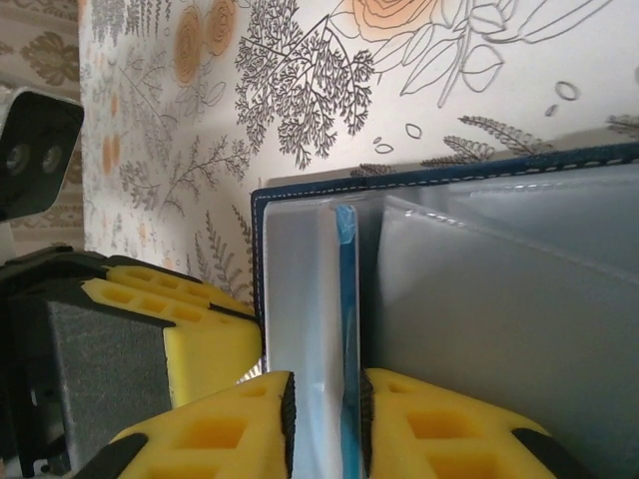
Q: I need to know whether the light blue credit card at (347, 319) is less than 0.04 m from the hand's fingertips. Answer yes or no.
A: yes
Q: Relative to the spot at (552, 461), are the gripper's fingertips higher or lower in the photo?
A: higher
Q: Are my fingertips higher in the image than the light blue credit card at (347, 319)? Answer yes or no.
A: no
